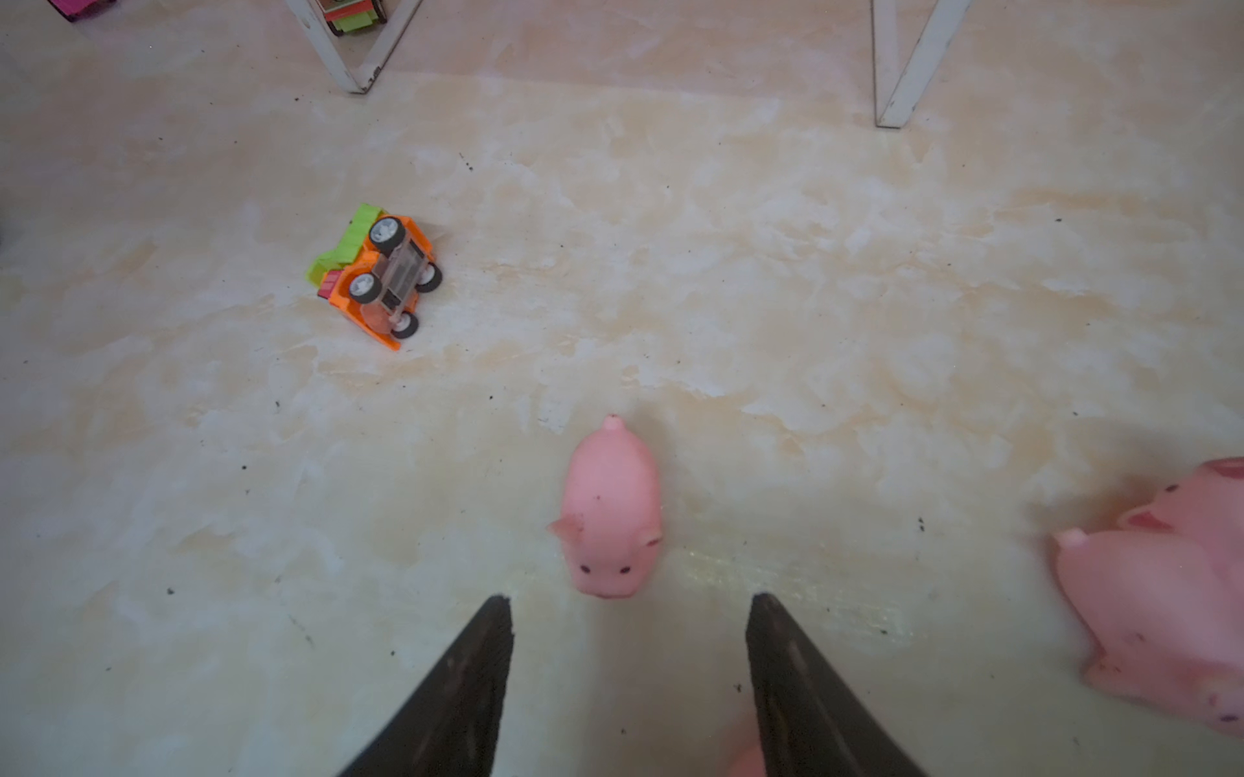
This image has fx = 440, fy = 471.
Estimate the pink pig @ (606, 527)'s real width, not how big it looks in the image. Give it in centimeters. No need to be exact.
About 3 cm
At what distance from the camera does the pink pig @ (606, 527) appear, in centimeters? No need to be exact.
About 13 cm
